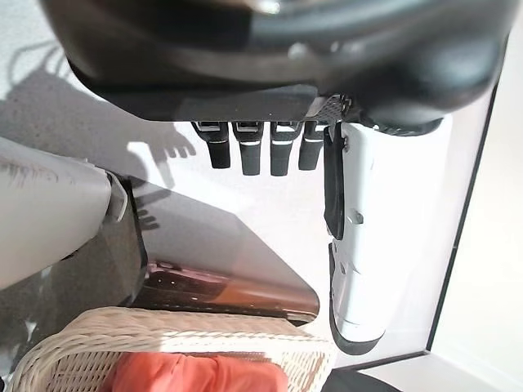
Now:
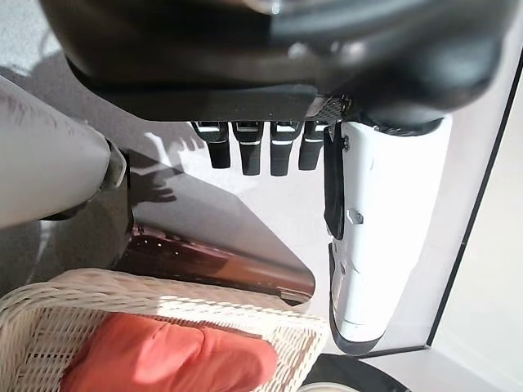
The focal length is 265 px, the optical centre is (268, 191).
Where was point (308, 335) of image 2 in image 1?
[317, 356]
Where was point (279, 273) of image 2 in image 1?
[285, 296]
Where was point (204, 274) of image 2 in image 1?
[214, 303]
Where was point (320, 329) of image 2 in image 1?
[329, 350]
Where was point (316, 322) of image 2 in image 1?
[325, 344]
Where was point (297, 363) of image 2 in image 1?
[307, 384]
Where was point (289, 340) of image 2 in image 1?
[298, 361]
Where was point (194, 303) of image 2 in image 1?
[212, 336]
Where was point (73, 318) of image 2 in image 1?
[92, 359]
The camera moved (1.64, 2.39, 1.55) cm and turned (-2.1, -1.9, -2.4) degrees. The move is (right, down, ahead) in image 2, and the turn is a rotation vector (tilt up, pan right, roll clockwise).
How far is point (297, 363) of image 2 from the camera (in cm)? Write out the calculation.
Same point in image 1: (307, 384)
Lens distortion: small
Corrected for the turn = (307, 384) rotated by (2.1, 1.9, 2.4) degrees = (307, 372)
Shift in x = 307 - 297 = 10 px
Pixels from centre = 307 - 268 = 39 px
Depth = (focal length * move right - pixels from centre * move ahead) / shift = (265 * 1.64 - 39 * 1.55) / 10 = (434.6 - 60.45) / 10 = 374.15 / 10 = 37.4 cm
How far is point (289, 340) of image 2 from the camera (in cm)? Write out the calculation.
Same point in image 1: (298, 361)
Lens distortion: small
Corrected for the turn = (298, 361) rotated by (2.1, 1.9, 2.4) degrees = (299, 349)
Shift in x = 299 - 289 = 10 px
Pixels from centre = 299 - 268 = 31 px
Depth = (focal length * move right - pixels from centre * move ahead) / shift = (265 * 1.64 - 31 * 1.55) / 10 = (434.6 - 48.05) / 10 = 386.55 / 10 = 38.7 cm
